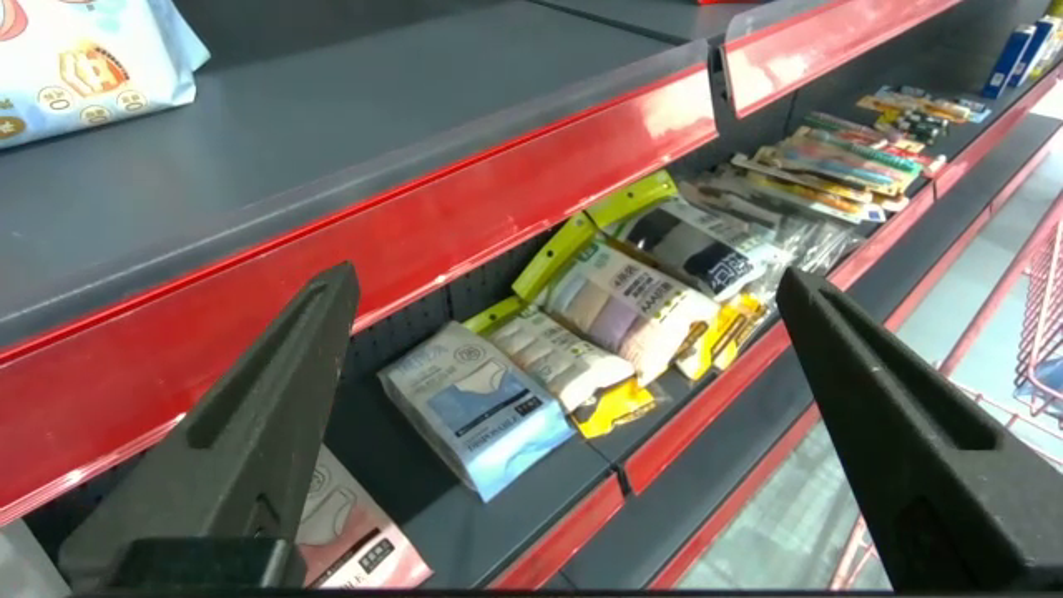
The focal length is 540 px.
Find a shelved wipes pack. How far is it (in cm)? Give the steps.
Position in the image: (482, 409)
Edges: (430, 442), (518, 368)
Apparent span = √((518 - 430)² + (442 - 368)²) = 115 px
True span ≈ 12.6 cm
Distance = focal length × true span / apparent span = 540 × 12.6 / 115 = 59.2 cm
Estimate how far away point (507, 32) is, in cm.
31.2
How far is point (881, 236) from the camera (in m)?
0.86
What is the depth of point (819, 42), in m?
0.35
